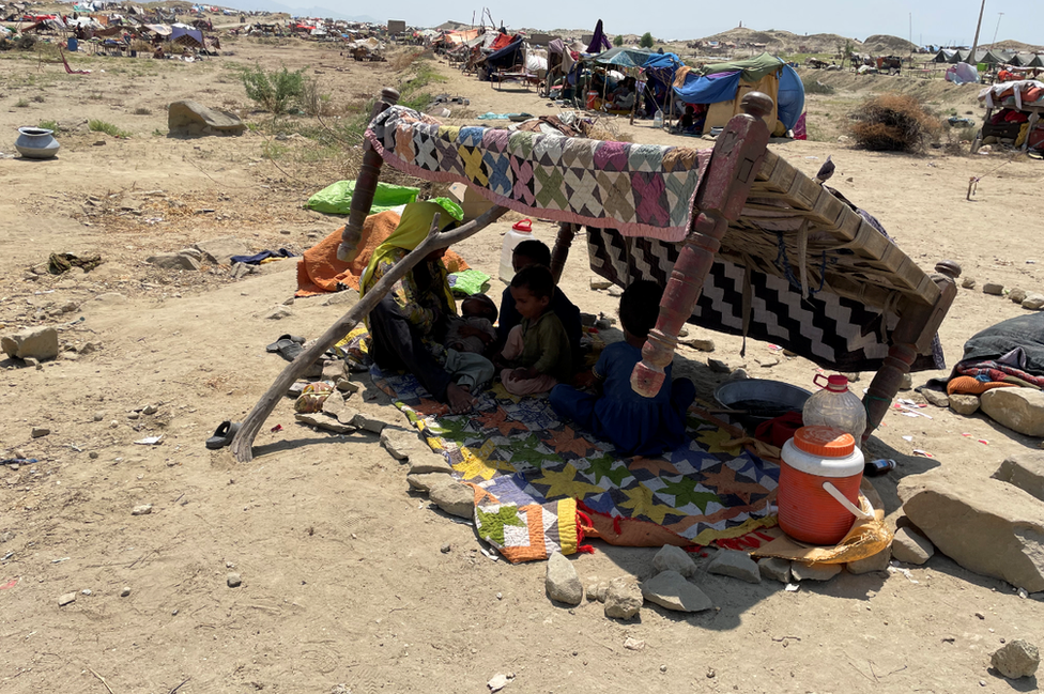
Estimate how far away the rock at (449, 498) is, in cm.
307.6
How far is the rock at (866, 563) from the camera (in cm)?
277.7
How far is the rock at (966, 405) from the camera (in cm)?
422.3
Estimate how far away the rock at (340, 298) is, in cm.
555.9
